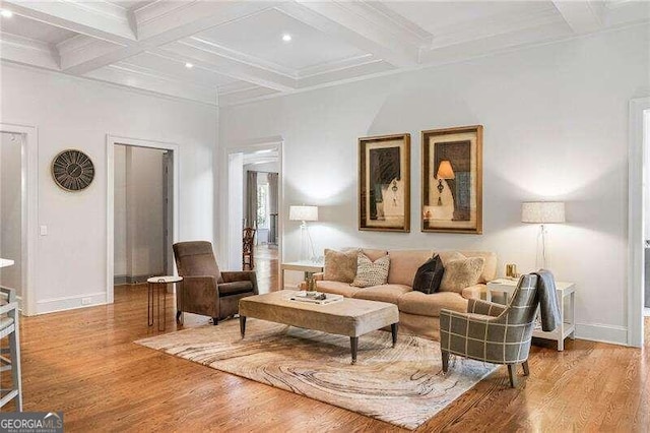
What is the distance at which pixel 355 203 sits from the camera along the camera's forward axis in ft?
21.8

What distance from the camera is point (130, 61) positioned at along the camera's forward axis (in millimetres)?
6496

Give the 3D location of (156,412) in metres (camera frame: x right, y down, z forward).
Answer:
(-1.09, 1.27, 3.20)

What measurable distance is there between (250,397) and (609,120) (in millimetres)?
4186

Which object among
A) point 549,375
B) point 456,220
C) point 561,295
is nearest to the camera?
point 549,375

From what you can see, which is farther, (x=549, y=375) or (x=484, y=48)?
(x=484, y=48)

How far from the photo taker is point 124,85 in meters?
6.82

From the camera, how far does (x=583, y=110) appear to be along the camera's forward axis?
4926 millimetres

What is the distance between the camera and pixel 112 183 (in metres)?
6.82

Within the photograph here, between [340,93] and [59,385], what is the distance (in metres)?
4.81

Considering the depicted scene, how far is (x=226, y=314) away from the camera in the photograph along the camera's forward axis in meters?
5.50

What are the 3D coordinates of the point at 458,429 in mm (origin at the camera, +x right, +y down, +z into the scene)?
(802, 1278, 2949)

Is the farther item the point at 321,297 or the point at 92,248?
the point at 92,248

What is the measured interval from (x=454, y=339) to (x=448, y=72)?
333 cm

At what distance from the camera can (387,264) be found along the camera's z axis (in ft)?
19.0

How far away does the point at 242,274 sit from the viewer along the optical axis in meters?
5.93

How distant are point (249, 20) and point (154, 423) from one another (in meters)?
3.90

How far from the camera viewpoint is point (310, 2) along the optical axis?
164 inches

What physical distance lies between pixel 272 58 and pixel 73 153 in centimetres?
287

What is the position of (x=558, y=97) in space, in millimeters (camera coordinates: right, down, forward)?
(2405, -1231, 5066)

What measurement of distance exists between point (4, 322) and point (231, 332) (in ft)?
8.68

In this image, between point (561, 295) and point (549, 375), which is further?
point (561, 295)

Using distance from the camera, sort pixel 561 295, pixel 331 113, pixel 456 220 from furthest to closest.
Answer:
pixel 331 113 → pixel 456 220 → pixel 561 295
